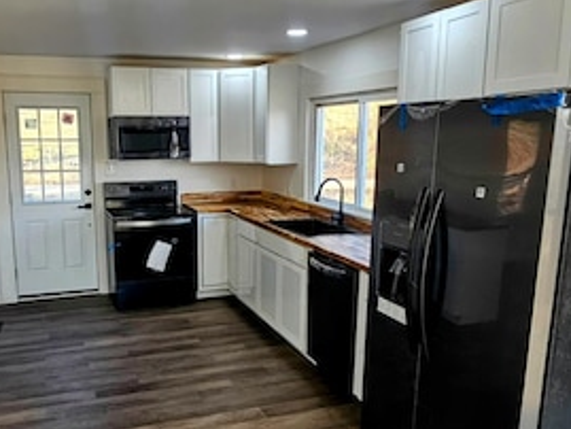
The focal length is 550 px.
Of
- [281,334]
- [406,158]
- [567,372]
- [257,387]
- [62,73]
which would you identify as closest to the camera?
[567,372]

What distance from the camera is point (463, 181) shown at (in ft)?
6.86

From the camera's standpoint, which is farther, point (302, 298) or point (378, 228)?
point (302, 298)

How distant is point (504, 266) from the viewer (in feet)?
6.35

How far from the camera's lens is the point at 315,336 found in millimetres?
3591

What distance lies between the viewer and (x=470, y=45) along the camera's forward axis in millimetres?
2710

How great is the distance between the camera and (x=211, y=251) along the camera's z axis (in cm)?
513

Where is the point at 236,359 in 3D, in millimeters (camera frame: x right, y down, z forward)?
(-373, 1043, 3875)

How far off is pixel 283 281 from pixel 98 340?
1514 mm

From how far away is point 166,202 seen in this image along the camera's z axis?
5369 millimetres

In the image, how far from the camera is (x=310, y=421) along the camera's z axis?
10.2 feet

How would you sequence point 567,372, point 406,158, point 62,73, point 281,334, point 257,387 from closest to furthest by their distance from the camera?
1. point 567,372
2. point 406,158
3. point 257,387
4. point 281,334
5. point 62,73

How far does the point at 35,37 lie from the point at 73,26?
1.81 ft

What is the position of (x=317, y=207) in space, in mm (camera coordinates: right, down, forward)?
(235, -48, 4842)

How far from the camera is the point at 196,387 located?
11.2ft

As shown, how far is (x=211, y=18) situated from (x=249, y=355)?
230 cm

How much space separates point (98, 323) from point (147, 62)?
97.9 inches

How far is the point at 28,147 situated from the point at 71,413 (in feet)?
9.29

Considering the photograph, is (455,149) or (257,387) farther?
(257,387)

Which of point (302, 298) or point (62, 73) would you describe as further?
point (62, 73)

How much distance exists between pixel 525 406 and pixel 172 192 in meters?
4.10

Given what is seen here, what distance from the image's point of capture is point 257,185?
587cm

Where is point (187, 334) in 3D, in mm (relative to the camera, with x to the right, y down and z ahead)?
(-805, 966, 4312)
